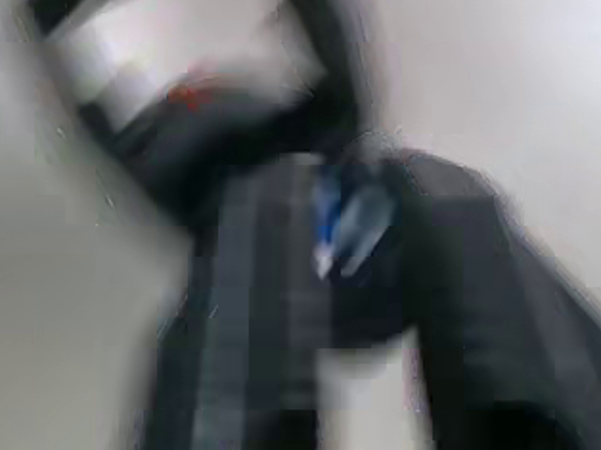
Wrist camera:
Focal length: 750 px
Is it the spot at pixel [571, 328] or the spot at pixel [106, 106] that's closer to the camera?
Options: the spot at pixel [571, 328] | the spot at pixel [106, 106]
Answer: the spot at pixel [571, 328]
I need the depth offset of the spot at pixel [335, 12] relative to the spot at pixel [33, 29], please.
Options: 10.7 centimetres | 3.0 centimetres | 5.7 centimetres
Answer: 3.0 centimetres
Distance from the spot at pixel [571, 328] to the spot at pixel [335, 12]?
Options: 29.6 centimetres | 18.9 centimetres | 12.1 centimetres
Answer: 12.1 centimetres
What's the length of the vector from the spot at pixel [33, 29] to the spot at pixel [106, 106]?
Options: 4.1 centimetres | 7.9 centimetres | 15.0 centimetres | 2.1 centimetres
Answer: 2.1 centimetres
